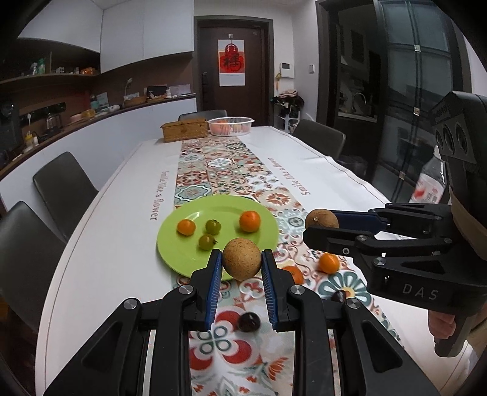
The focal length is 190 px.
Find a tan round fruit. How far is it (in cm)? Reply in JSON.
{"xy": [240, 252], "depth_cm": 11.1}
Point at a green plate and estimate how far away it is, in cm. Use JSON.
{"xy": [180, 250], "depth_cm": 30.0}
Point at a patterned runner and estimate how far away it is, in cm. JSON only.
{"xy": [230, 362], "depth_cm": 16.3}
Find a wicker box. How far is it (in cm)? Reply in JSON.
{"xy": [175, 131], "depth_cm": 92.0}
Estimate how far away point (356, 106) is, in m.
2.22
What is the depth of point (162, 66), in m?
1.51
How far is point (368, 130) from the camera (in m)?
1.96
